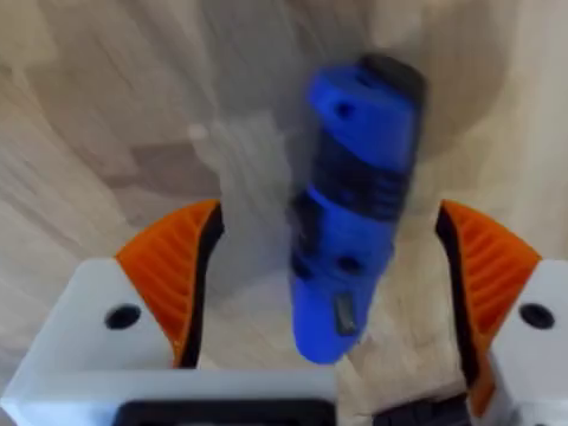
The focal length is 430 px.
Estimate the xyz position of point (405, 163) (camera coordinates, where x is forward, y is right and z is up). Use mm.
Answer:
(181, 52, 21)

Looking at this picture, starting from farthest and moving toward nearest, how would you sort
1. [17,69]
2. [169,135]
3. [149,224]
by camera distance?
[149,224]
[169,135]
[17,69]

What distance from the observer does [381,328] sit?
344 mm

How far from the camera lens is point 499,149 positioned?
0.746 feet

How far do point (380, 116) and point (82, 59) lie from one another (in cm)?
11.1

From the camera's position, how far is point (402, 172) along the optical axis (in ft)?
0.598

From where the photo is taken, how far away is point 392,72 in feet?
0.580

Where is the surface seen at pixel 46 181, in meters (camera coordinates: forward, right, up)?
(0.200, -0.104, 0.014)

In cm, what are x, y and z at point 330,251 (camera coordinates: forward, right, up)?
(19.4, 2.1, -1.7)

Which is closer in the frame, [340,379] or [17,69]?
[17,69]

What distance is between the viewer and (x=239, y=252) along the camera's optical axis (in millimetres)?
254

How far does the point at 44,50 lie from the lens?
160 millimetres

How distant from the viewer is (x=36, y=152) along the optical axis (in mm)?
189

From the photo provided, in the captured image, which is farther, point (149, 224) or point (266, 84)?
point (149, 224)

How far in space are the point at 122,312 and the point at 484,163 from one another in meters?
0.197

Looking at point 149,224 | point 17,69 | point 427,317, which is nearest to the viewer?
point 17,69

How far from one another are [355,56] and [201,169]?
8.7 centimetres

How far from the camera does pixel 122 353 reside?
119 mm

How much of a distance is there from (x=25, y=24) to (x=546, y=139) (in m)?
0.244

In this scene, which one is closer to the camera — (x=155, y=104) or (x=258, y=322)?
(x=155, y=104)

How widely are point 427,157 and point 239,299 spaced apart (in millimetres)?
149

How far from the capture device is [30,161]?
0.192m

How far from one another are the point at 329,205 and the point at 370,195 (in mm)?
18
